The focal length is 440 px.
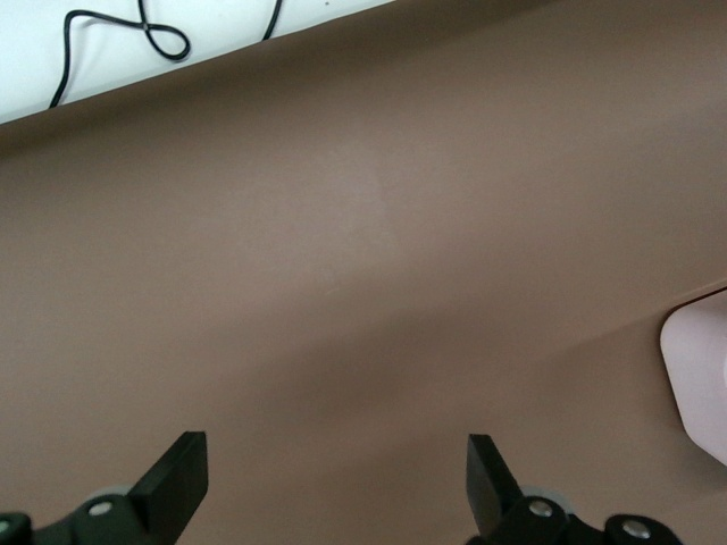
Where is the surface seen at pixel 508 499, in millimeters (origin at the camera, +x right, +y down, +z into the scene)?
(37, 58, 114)

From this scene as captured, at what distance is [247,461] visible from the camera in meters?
0.544

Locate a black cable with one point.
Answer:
(130, 24)

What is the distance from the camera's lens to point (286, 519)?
1.817ft

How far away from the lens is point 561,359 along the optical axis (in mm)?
547

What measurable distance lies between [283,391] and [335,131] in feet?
1.037

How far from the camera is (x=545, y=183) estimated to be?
0.524 m

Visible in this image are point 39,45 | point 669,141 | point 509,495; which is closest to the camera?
point 509,495

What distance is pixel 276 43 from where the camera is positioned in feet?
1.622

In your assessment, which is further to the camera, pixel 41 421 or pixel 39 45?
pixel 41 421

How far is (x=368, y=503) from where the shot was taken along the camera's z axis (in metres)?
0.556

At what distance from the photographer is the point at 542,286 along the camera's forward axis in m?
0.537

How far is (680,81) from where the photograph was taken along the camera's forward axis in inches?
20.37

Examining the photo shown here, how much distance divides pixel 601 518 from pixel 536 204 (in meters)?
0.418

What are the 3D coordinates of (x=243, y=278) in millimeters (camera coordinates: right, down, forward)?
(-146, 2, 521)

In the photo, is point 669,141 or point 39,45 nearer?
point 39,45

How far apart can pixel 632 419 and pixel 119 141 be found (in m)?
0.710

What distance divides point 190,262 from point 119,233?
0.087m

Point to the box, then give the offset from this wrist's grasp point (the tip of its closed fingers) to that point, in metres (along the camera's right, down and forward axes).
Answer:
(701,385), offset (0.378, 0.056, 0.315)
